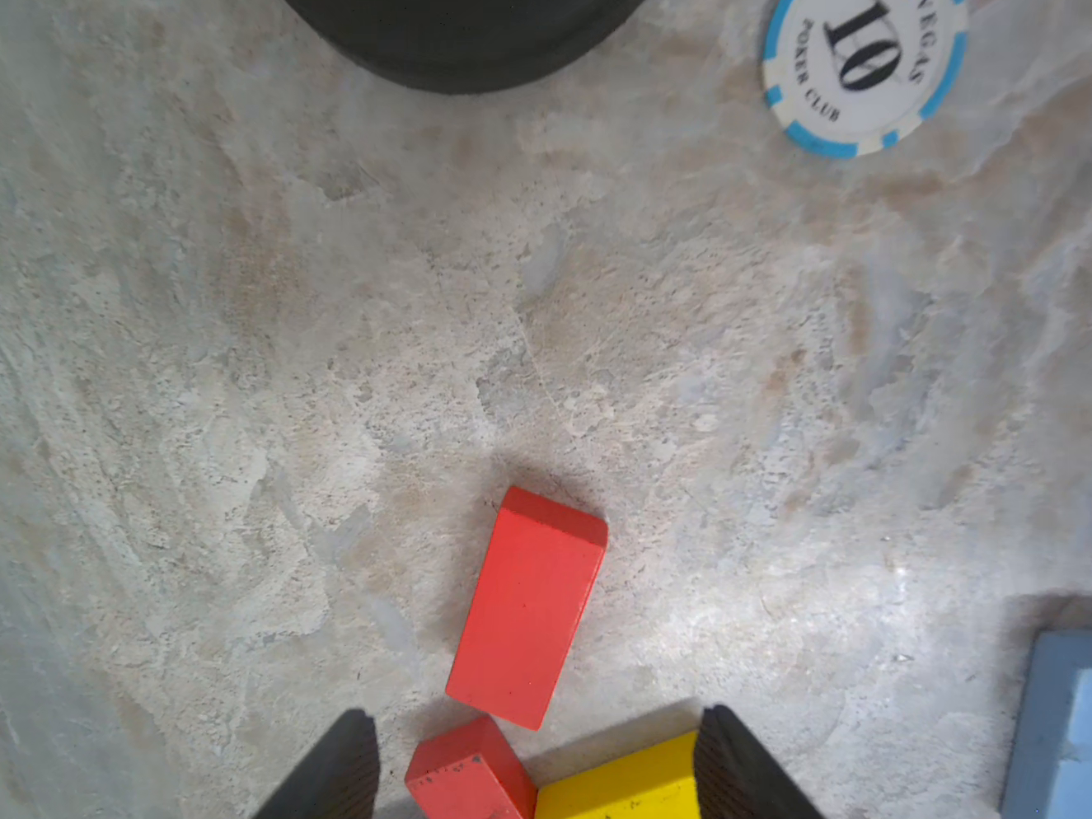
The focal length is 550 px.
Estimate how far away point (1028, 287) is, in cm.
12.1
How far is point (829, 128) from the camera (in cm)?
11.8
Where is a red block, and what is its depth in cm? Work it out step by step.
Pixel: (548, 540)
Edge pixels: (485, 711), (562, 505)
Span in the image = √((562 − 485)² + (711 − 505)²) = 220 px
True span ≈ 6.0 cm
Depth = focal length × true span / span in the image = 550 × 6.0 / 220 = 15.0 cm
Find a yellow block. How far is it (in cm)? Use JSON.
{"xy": [620, 815], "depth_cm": 16.0}
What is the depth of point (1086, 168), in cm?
11.4
